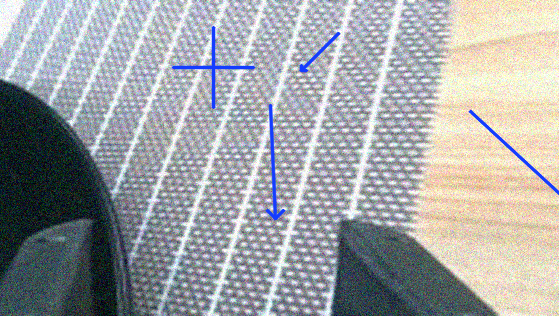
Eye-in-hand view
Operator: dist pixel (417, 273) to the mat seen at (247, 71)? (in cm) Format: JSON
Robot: {"value_cm": 10.1}
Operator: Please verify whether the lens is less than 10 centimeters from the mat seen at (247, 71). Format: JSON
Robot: {"value": false}
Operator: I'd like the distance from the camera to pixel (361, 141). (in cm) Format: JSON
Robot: {"value_cm": 15.1}
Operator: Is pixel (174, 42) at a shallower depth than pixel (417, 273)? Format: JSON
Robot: {"value": false}
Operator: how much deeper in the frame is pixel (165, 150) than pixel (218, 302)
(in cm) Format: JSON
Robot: {"value_cm": 3.0}
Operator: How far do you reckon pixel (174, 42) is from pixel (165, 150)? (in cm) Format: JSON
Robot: {"value_cm": 4.0}
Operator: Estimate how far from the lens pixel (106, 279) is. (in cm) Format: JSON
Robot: {"value_cm": 10.8}
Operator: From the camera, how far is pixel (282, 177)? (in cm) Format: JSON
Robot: {"value_cm": 15.2}
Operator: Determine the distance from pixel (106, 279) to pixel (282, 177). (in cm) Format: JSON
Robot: {"value_cm": 5.6}
